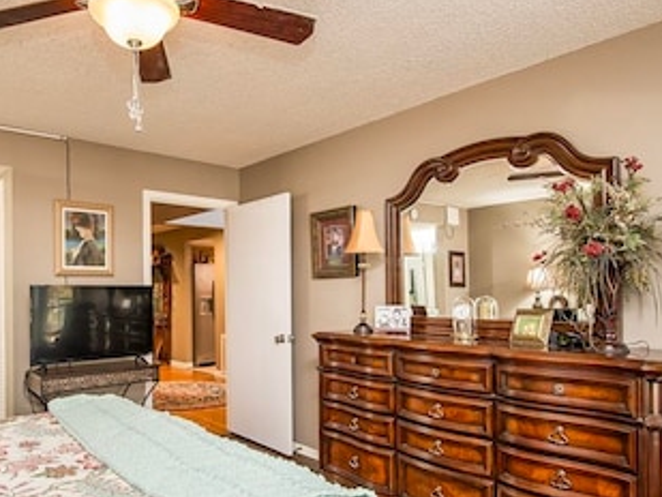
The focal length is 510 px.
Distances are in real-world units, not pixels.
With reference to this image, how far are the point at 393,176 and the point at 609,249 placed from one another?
4.83 feet

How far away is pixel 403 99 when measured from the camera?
11.1 feet

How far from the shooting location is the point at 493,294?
3.05 meters

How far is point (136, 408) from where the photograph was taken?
1.94 meters

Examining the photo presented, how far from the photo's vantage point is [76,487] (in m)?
1.24

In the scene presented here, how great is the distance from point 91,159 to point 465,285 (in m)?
2.79

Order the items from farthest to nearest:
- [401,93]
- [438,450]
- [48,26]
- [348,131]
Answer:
[348,131] > [401,93] > [438,450] > [48,26]

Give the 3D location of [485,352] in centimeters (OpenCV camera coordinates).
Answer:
(67, 49, 247)

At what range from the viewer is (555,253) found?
8.77 feet

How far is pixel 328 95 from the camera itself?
3193 mm

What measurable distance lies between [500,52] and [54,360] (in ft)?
10.5

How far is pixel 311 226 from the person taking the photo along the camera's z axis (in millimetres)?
4080

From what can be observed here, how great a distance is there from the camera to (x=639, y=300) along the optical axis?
2628 millimetres

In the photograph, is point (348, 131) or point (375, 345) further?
point (348, 131)

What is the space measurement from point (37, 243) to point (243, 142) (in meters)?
1.70

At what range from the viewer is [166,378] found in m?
7.32

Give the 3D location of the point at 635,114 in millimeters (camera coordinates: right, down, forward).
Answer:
(1305, -565, 2702)

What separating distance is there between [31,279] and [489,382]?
9.85 ft

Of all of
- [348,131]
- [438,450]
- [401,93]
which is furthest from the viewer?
[348,131]

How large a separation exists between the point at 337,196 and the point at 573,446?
2298mm

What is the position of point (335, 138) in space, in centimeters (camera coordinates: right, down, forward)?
(-3, -78, 400)

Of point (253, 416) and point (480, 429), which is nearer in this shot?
point (480, 429)

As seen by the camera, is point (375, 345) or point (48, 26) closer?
point (48, 26)
